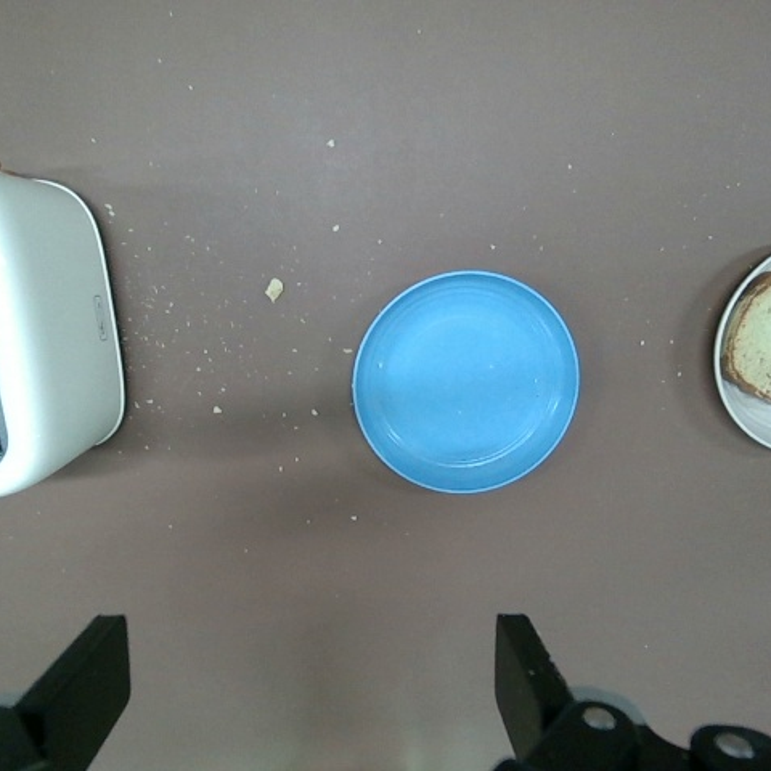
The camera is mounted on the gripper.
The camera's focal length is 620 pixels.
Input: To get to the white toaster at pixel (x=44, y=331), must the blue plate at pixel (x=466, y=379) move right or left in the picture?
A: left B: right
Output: A: left
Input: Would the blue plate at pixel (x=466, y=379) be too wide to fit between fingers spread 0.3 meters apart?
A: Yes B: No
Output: B: No
